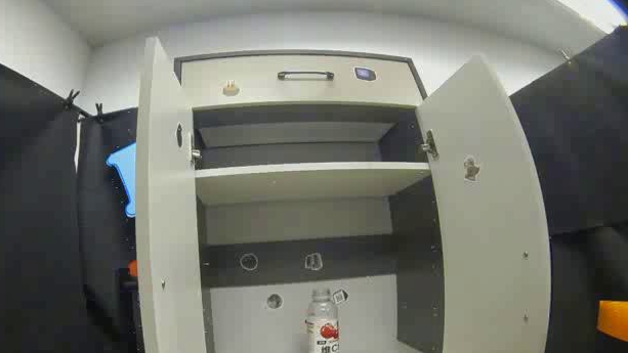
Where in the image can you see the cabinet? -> (296, 78)
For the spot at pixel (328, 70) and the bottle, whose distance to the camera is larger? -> The spot at pixel (328, 70).
